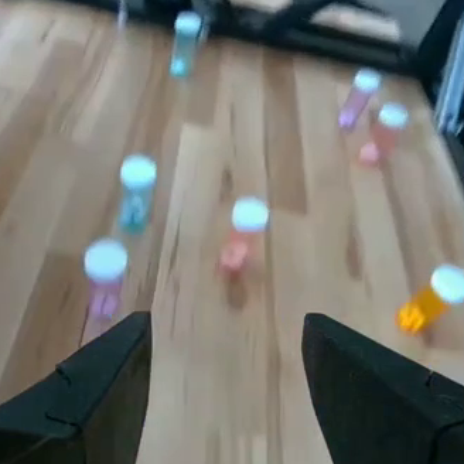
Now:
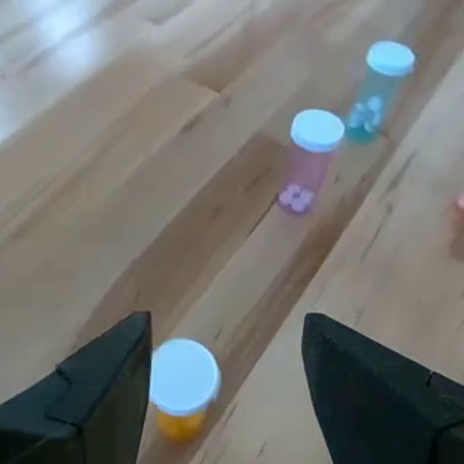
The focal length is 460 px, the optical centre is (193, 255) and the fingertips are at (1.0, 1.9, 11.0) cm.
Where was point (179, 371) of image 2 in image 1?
out of view
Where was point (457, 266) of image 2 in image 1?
[237, 314]
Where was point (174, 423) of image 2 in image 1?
out of view
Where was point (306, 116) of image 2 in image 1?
[95, 252]
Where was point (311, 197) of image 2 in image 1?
[116, 298]
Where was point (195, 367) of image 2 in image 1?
out of view
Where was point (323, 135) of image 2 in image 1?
[113, 266]
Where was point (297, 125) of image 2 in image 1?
[90, 261]
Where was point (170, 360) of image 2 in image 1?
out of view
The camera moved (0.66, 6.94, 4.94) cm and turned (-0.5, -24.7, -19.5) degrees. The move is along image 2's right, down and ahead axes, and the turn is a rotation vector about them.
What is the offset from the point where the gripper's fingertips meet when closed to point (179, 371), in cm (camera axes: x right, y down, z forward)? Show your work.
In image 1: out of view, so can't triangulate
Depth by eye ≈ 16.5 cm
Right of the camera = (x − centre x) × depth / focal length = (179 − 193) × 16.5 / 460 = -0.5 cm
Down from the camera = (y − centre y) × depth / focal length = (371 − 255) × 16.5 / 460 = 4.2 cm
Offset = (right, down, depth) − fingertips = (-0.5, 4.2, 16.5) − (1.0, 1.9, 11.0) = (-1.5, 2.3, 5.5) cm
Between the fingers? no
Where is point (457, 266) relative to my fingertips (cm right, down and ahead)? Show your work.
In image 1: (237, 314)
Lens distortion: small
Without the rotation = (237, 314) rotated by (0.5, 24.7, 19.5) degrees = (429, 368)
Parallax in y = 368 − 266 = 102 px
Pixels from centre = 368 − 255 = 113 px
Depth = (focal length × move down − pixels from centre × move ahead) / parallax = (460 × 6.94 − 113 × 4.94) / 102 = (3192.4 − 558.22) / 102 = 2634.18 / 102 = 25.8 cm
Right of the camera ≈ 15.0 cm
Down from the camera ≈ 0.6 cm
Offset = (right, down, depth) − fingertips = (15.0, 0.6, 25.8) − (1.0, 1.9, 11.0) = (14.0, -1.3, 14.8) cm
Between the fingers? no
